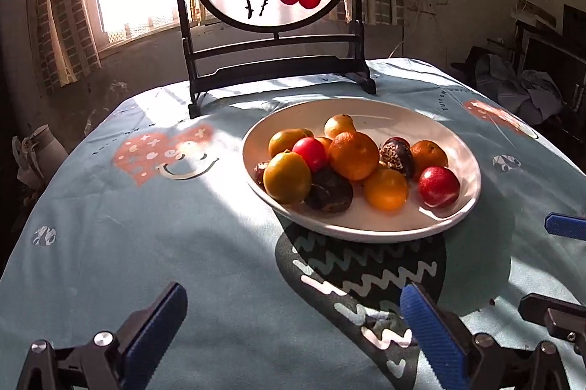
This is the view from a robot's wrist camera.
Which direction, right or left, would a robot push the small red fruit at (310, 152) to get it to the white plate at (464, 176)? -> right
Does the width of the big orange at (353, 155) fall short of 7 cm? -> yes
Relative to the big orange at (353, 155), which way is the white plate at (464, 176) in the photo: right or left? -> right
